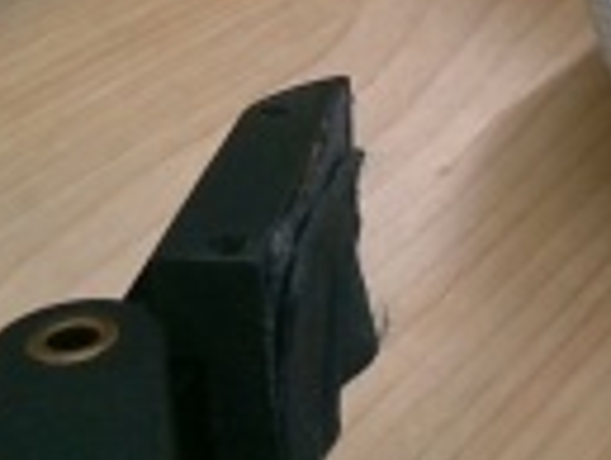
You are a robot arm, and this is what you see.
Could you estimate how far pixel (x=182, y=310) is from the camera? about 7.8 centimeters
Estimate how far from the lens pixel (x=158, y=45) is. about 19.0 centimeters
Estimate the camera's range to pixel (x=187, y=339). about 7.9 centimeters
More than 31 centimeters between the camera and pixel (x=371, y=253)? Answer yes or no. no
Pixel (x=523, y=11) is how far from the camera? about 20.3 centimeters
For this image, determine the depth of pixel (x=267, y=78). about 19.0 centimeters
